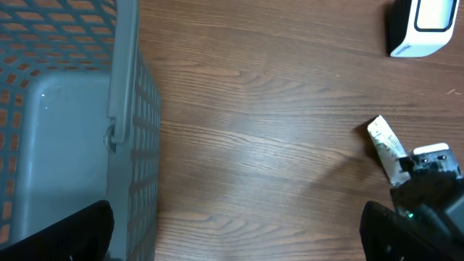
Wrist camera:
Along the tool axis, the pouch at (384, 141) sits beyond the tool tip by 31.5 centimeters.
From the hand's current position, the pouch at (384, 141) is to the right.
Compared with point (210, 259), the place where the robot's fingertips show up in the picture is higher.
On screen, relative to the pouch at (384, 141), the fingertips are lower.
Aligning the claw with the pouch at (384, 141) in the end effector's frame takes 28.5 centimeters right and 14.0 centimeters down.
